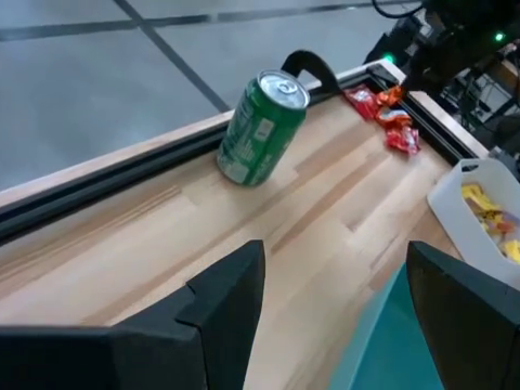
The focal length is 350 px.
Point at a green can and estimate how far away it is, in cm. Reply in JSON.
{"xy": [268, 119], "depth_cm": 32.7}
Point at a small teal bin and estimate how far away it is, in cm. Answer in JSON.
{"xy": [386, 362], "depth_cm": 35.2}
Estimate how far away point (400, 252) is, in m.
0.463
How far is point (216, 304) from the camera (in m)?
0.065
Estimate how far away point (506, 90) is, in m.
1.461
